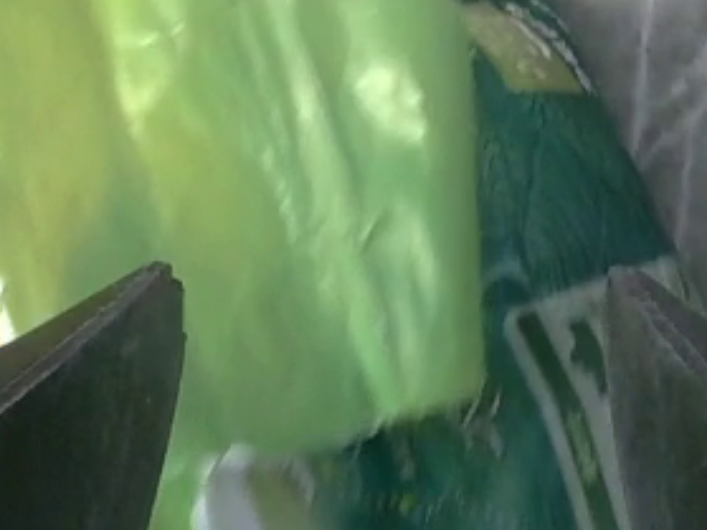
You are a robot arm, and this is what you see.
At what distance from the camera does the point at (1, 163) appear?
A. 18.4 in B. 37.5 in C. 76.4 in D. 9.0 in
D. 9.0 in
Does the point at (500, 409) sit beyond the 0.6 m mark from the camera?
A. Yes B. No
B. No
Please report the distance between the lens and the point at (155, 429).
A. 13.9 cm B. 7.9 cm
A. 13.9 cm
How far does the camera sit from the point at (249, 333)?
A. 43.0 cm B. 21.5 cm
B. 21.5 cm
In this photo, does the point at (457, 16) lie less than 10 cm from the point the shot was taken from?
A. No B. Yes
A. No
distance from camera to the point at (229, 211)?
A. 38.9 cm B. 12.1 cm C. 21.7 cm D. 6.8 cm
C. 21.7 cm
